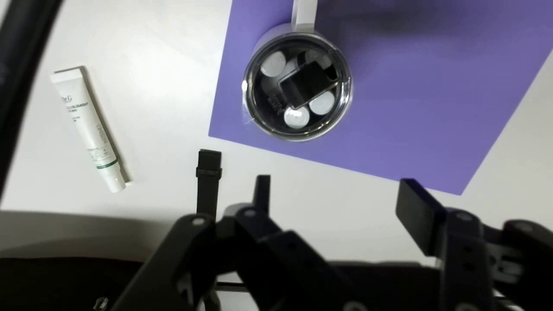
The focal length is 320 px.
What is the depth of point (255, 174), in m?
0.393
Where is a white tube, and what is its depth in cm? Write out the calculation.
Location: (68, 80)
Edge pixels: (63, 71), (123, 189)
Size in pixels = √((123 - 63)² + (189 - 71)²) = 132 px
True size ≈ 14.3 cm
Distance = focal length × true size / size in pixels = 320 × 14.3 / 132 = 34.7 cm
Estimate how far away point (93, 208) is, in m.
0.413
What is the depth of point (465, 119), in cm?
36.3
